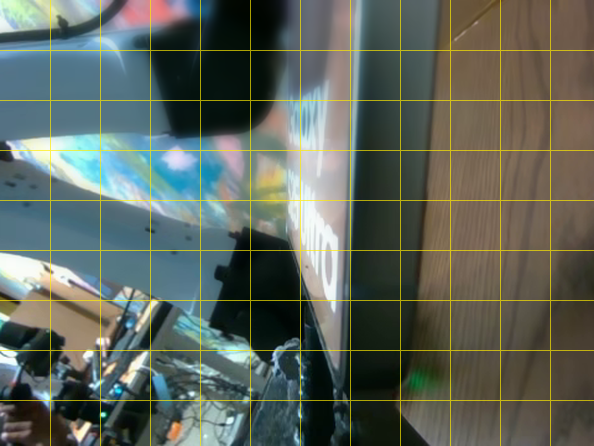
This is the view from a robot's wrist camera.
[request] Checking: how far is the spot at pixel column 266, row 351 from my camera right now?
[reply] 326 mm
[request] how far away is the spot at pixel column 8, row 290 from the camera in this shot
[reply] 4179 mm
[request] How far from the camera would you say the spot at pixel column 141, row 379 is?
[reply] 1295 mm
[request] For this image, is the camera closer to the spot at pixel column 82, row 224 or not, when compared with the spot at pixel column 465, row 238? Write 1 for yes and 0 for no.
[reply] 1
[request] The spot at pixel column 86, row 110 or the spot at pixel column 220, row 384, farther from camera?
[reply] The spot at pixel column 220, row 384
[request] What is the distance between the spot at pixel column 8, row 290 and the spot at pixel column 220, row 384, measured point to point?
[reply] 3038 mm
